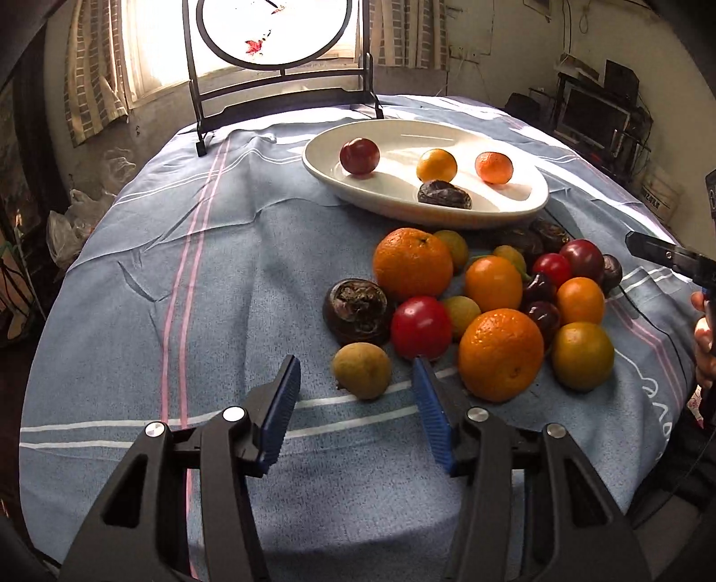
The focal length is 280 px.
Input: Find a yellow-orange fruit. Give the pixel, then the depth in centimetres.
Output: (436, 165), 22.3 cm
Input: What's the front-to-back distance from the spot at pixel (452, 400) to the spot at pixel (257, 284), relative to the camera, in centimetres? Answer in a sentence.
Output: Along the depth axis, the spot at pixel (257, 284) lies beyond the spot at pixel (452, 400) by 9.2 cm.
Input: How far from the camera would you say the white plate located at (528, 210) is, in centimetres? Answer in a sentence.
Output: Seen from the camera, the white plate located at (528, 210) lies at a depth of 17.2 cm.
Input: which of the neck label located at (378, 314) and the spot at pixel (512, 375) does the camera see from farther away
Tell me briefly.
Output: I can't spot any neck label.
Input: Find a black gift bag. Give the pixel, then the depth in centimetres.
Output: I don't see a black gift bag.
